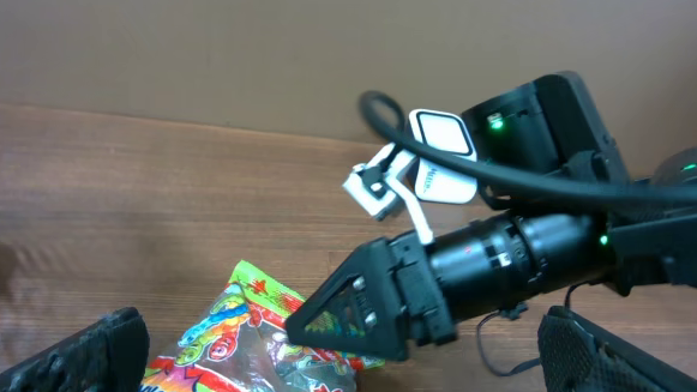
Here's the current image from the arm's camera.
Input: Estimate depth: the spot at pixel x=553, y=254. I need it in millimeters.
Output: 200 mm.
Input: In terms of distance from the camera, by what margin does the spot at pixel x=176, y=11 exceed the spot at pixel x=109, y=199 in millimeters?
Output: 106 mm.
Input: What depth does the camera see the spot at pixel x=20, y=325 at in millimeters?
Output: 269 mm.
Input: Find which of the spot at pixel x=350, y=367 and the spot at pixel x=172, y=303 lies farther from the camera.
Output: The spot at pixel x=172, y=303.
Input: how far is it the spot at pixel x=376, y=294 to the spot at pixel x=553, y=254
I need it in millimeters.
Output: 97 mm.
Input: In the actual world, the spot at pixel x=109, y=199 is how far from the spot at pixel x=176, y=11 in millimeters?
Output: 272 mm.
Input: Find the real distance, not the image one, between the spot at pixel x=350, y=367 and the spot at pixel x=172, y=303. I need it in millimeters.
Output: 151 mm.
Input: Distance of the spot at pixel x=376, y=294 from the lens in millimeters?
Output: 225 mm.
